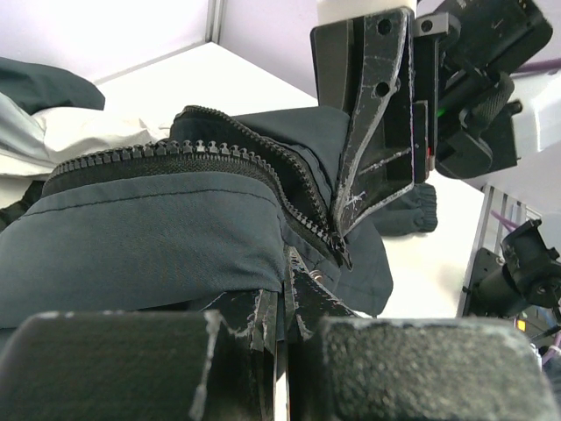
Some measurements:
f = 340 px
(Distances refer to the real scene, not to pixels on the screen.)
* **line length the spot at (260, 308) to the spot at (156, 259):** 34mm.
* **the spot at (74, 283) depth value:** 95mm.
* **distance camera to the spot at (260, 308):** 82mm.
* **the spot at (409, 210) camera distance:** 542mm.
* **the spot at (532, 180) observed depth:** 682mm.
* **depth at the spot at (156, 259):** 95mm.
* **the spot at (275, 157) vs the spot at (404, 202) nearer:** The spot at (275, 157).
